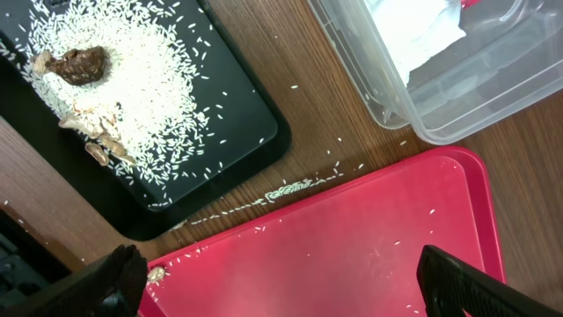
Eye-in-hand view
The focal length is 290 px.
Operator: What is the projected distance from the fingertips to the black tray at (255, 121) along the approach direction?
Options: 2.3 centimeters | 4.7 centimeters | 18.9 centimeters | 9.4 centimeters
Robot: 18.9 centimeters
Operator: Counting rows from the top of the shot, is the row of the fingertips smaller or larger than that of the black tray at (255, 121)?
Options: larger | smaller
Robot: larger
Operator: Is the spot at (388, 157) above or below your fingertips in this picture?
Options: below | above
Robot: above
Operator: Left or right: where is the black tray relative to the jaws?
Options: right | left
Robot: left
